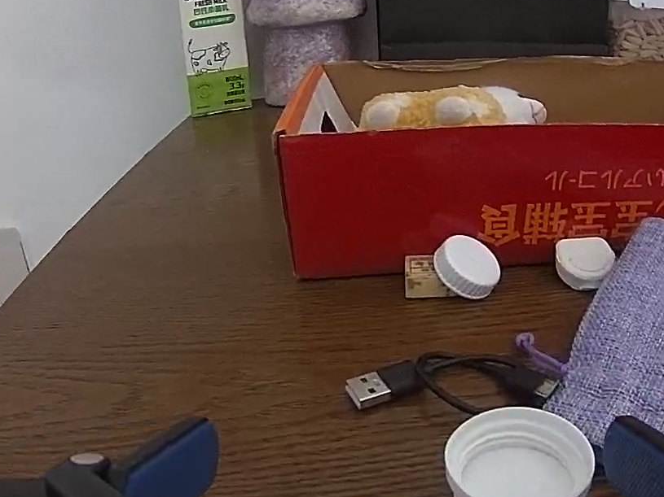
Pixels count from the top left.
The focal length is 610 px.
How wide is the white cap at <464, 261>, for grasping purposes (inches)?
It measures about 1.1 inches.

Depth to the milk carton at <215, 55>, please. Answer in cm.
It's about 63.0 centimeters away.

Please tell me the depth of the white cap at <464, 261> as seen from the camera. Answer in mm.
It's 263 millimeters away.

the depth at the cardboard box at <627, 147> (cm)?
Approximately 26.2 centimeters.

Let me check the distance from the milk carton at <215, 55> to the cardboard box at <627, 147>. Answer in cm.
roughly 52.2 centimeters

